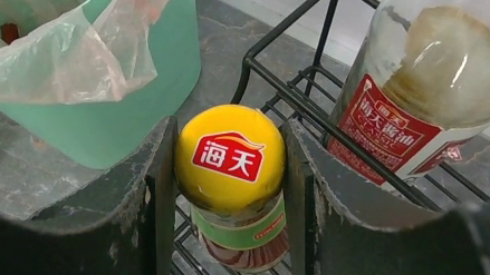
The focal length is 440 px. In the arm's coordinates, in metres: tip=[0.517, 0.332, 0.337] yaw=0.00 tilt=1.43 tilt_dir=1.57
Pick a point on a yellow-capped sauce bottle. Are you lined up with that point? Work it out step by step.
Yellow-capped sauce bottle: at (230, 153)
Where the gripper would land if lowered vertically: (230, 129)
Gap right in the picture ~ 0.000 m
Gap up in the picture ~ -0.017 m
Picture right, in the arm's axes = (cos(yaw), sin(yaw)) = (cos(0.00), sin(0.00)) = (1.000, 0.000)
Picture up, in the arm's axes = (-sin(yaw), cos(yaw)) = (0.000, 1.000)
Move = gap right * picture right + gap up * picture up = 0.000 * (1.000, 0.000) + (-0.017) * (0.000, 1.000) = (0.000, -0.017) m
Target = tip + move = (0.517, 0.332) + (0.000, -0.017) = (0.517, 0.315) m
Length of the move = sqrt(0.000**2 + (-0.017)**2) = 0.017 m
Lined up (within 0.02 m)? 0.017 < 0.02, so yes
